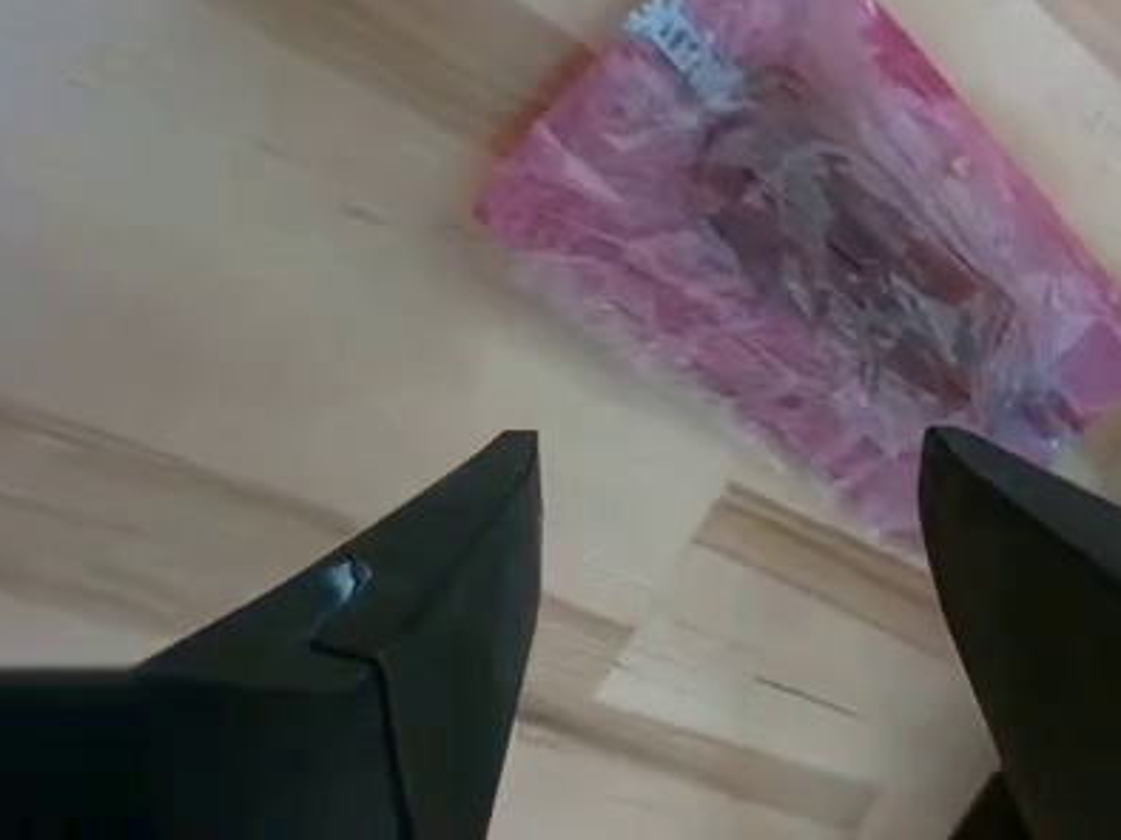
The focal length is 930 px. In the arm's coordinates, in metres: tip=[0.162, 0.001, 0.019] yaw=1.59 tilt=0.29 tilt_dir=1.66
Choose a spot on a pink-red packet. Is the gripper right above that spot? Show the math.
Pink-red packet: at (817, 283)
Going straight down, the gripper lands at: (676, 371)
Error right in the picture ≈ 0.021 m
Error up in the picture ≈ 0.014 m
Picture right, in the arm's axes = (cos(yaw), sin(yaw)) = (cos(1.59), sin(1.59)) = (-0.019, 1.000)
Picture up, in the arm's axes = (-sin(yaw), cos(yaw)) = (-1.000, -0.019)
Move = error right · picture right + error up · picture up = 0.021 · (-0.019, 1.000) + 0.014 · (-1.000, -0.019) = (-0.014, 0.021) m
Target = tip + move = (0.162, 0.001) + (-0.014, 0.021) = (0.148, 0.022) m
Distance to move = √((-0.014)² + 0.021²) = 0.025 m
Lined up (within 0.02 m)? 0.025 ≥ 0.02, so no
